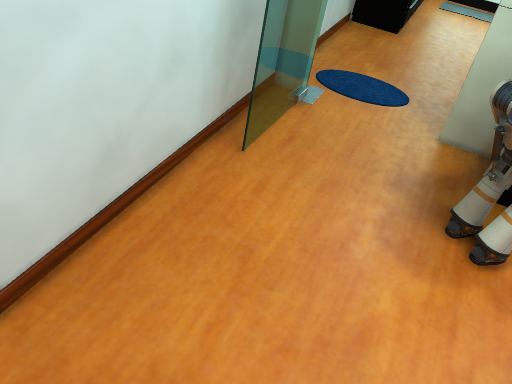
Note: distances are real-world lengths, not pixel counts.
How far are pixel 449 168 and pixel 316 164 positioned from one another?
0.734 metres

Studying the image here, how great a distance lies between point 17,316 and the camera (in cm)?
141.1

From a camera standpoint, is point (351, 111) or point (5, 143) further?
point (351, 111)

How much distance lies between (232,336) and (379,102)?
1.997m

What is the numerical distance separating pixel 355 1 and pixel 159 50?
302.8cm

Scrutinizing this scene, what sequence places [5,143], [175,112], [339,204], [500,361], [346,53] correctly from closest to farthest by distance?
[5,143] → [500,361] → [175,112] → [339,204] → [346,53]

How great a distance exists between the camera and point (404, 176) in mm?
2363

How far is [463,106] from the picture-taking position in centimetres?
256.7

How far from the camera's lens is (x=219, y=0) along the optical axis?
193.8 cm

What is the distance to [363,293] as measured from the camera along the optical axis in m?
1.703

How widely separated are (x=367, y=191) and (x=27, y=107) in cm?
149.2

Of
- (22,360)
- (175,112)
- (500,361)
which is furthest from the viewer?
(175,112)

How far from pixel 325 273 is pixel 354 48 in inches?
97.64

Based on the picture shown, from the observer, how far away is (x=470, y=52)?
4113 millimetres

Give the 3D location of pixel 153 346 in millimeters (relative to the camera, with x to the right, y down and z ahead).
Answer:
(-300, 452, 1404)

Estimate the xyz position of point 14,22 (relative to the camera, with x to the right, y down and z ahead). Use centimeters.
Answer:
(-54.6, -38.3, 108.5)

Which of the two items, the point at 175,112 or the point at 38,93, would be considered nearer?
the point at 38,93

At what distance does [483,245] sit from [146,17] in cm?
148.5

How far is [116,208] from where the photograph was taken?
1.791 meters

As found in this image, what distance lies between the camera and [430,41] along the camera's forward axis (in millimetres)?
4180

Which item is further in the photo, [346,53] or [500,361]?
[346,53]

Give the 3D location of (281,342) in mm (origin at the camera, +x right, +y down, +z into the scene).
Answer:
(79, 466, 1485)

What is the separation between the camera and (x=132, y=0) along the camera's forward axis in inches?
56.55
